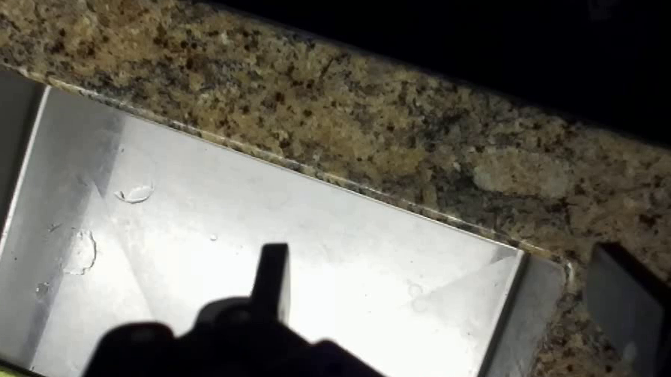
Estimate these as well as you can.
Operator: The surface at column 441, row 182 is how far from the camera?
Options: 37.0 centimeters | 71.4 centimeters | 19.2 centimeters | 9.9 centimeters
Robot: 37.0 centimeters
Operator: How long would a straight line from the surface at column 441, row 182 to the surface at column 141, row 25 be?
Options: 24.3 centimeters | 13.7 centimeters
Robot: 24.3 centimeters
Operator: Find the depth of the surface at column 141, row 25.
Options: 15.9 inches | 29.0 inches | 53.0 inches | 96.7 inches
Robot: 15.9 inches
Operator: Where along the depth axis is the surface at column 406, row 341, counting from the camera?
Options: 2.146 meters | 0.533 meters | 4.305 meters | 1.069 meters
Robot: 0.533 meters
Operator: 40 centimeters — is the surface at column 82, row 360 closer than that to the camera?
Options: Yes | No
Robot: No
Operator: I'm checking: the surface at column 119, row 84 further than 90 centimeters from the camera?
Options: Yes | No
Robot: No
